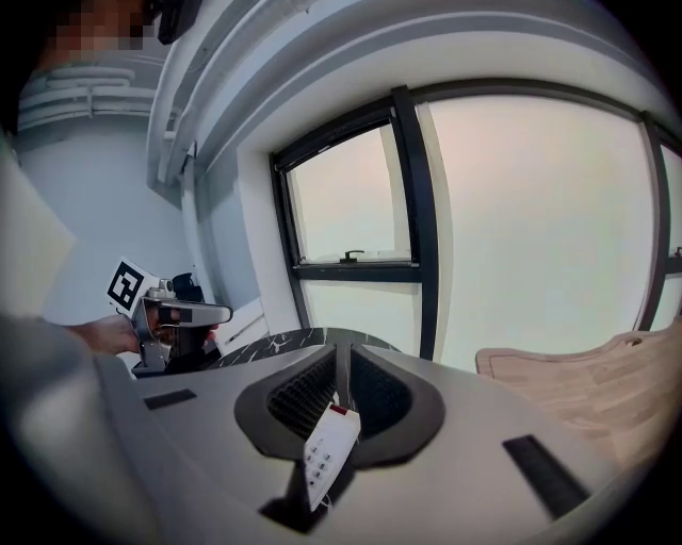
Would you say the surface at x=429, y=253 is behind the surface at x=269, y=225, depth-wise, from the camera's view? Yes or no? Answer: No
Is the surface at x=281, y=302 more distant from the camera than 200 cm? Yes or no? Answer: No
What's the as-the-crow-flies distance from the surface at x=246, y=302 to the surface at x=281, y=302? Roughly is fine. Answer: Approx. 30 cm
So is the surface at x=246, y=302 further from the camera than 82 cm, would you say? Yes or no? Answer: Yes
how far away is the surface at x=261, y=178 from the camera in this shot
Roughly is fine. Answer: Approx. 93 cm
